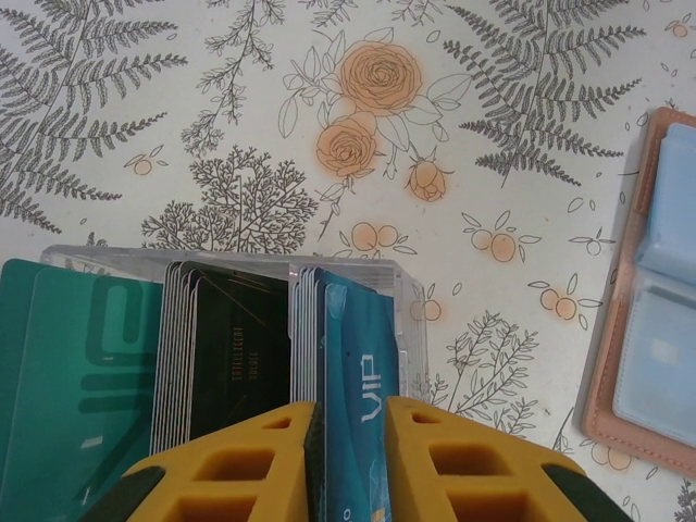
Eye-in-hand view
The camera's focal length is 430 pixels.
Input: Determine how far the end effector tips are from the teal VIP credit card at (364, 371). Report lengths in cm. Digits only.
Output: 4.4
